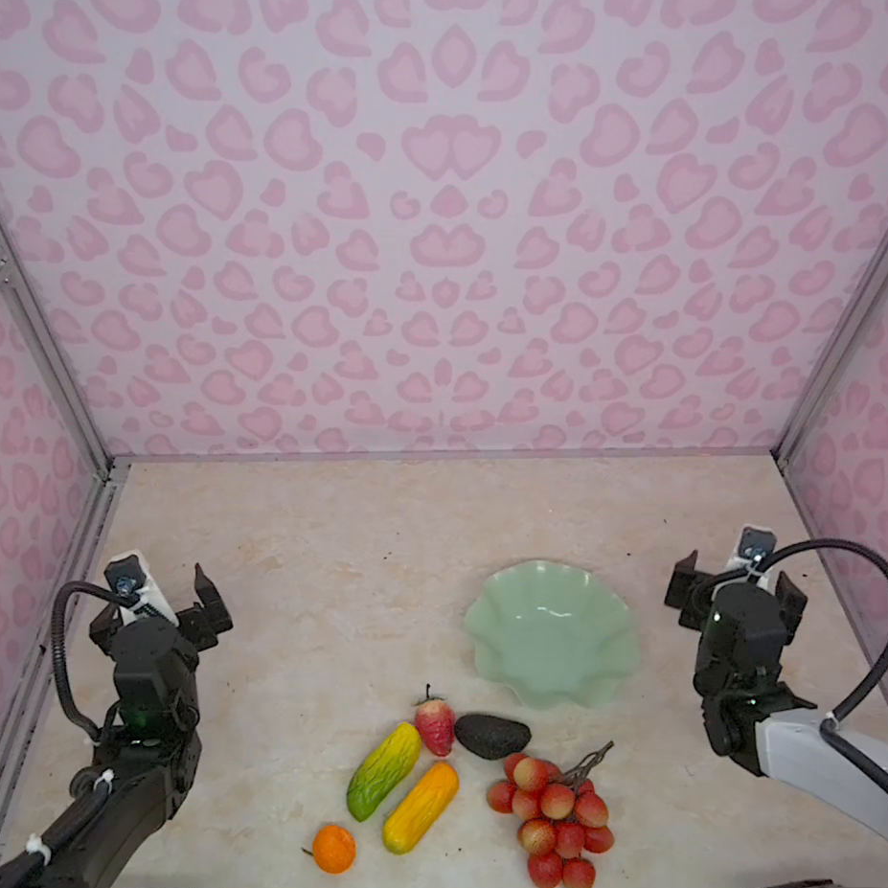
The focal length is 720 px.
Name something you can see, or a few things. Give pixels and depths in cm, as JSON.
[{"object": "green yellow fake mango", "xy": [389, 762], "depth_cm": 85.4}, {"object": "red fake lychee bunch", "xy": [563, 819], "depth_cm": 79.2}, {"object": "yellow orange fake mango", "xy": [429, 799], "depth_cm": 83.2}]
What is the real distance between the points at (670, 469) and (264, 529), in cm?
68.6
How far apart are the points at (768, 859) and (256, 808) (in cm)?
60.2
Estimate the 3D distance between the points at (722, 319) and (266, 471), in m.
0.762
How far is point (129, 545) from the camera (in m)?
1.134
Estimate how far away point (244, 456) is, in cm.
126.0
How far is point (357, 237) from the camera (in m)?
0.976
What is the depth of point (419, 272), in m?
1.016
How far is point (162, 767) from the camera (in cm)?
61.7
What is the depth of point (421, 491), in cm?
119.1
